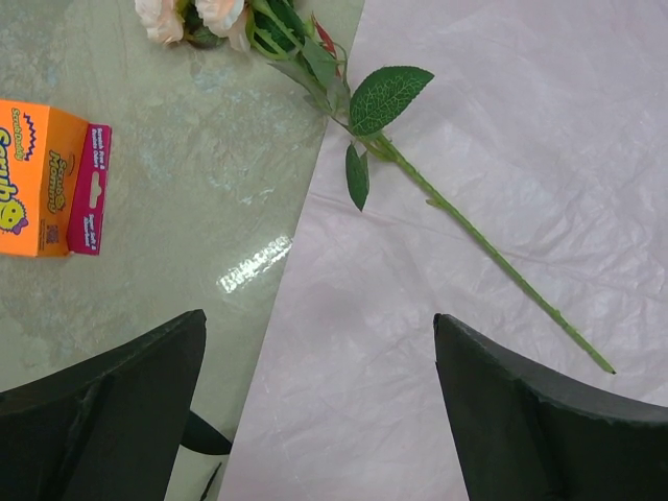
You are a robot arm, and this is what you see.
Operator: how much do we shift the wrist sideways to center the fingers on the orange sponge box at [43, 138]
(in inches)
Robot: left 7.5 inches
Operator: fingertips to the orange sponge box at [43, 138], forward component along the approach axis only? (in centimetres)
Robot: 15.8 centimetres
